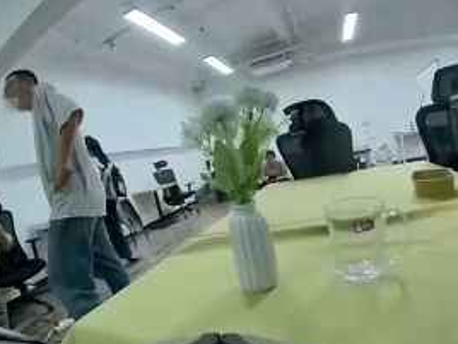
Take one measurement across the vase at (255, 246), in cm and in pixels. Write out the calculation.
Physical size ≈ 5.6 cm
Opposite edges: (232, 250), (273, 244)
Apparent size = √((273 − 232)² + (250 − 244)²) = 41 px
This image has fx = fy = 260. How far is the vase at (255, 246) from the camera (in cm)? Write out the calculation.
Depth = focal length × physical size ÷ apparent size = 260 × 5.6 ÷ 41 = 35.5 cm
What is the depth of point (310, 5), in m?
3.86
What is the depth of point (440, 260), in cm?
29.2
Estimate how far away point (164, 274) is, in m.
0.49
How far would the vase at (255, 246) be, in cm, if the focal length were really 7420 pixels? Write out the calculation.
Depth = focal length × physical size ÷ apparent size = 7420 × 5.6 ÷ 41 = 1013.5 cm
